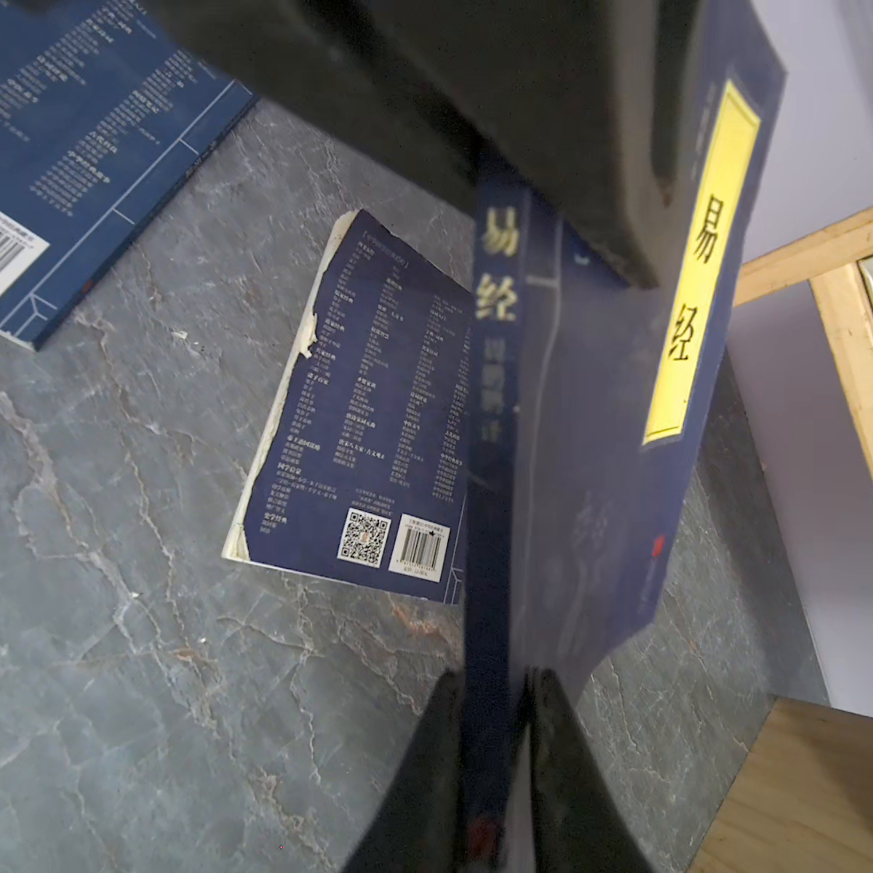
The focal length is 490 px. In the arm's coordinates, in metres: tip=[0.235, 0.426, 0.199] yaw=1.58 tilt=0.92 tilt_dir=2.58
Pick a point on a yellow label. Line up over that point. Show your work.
Yellow label: at (708, 259)
Going straight down, the gripper lands at: (269, 617)
Error right in the image ≈ 0.049 m
Error up in the image ≈ 0.093 m
Image right, in the arm's axes = (cos(yaw), sin(yaw)) = (cos(1.58), sin(1.58)) = (-0.009, 1.000)
Image up, in the arm's axes = (-sin(yaw), cos(yaw)) = (-1.000, -0.009)
Move = error right · image right + error up · image up = 0.049 · (-0.009, 1.000) + 0.093 · (-1.000, -0.009) = (-0.093, 0.048) m
Target = tip + move = (0.235, 0.426) + (-0.093, 0.048) = (0.142, 0.474) m
Length of the move = √((-0.093)² + 0.048²) = 0.105 m
Lined up before moving (within 0.02 m)? 0.105 ≥ 0.02, so no
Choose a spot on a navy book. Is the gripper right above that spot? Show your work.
Navy book: at (349, 511)
Going straight down, the gripper lands at: (269, 617)
Error right in the image ≈ 0.032 m
Error up in the image ≈ 0.049 m
Image right, in the arm's axes = (cos(yaw), sin(yaw)) = (cos(1.58), sin(1.58)) = (-0.009, 1.000)
Image up, in the arm's axes = (-sin(yaw), cos(yaw)) = (-1.000, -0.009)
Move = error right · image right + error up · image up = 0.032 · (-0.009, 1.000) + 0.049 · (-1.000, -0.009) = (-0.049, 0.032) m
Target = tip + move = (0.235, 0.426) + (-0.049, 0.032) = (0.186, 0.458) m
Length of the move = √((-0.049)² + 0.032²) = 0.059 m
Lined up (within 0.02 m)? 0.059 ≥ 0.02, so no
